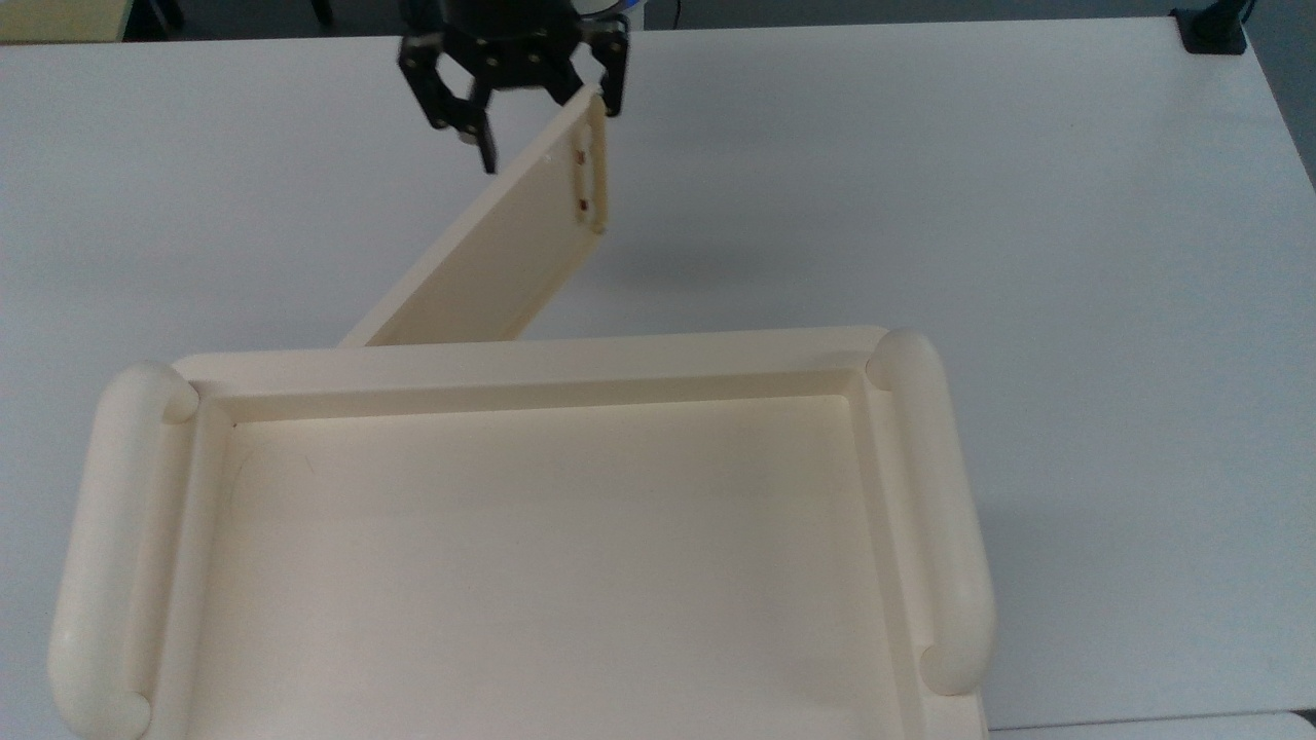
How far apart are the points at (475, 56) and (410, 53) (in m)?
0.039
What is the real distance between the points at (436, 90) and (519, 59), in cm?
6.0
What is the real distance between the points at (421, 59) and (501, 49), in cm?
5.0
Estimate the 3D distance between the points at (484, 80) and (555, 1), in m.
0.072
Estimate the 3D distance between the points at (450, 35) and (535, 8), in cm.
6.4
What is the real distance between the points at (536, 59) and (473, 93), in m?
0.049
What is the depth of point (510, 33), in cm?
51.8
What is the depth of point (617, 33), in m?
0.555
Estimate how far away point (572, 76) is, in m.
0.592
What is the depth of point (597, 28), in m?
0.557
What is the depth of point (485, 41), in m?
0.551
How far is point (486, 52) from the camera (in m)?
0.549
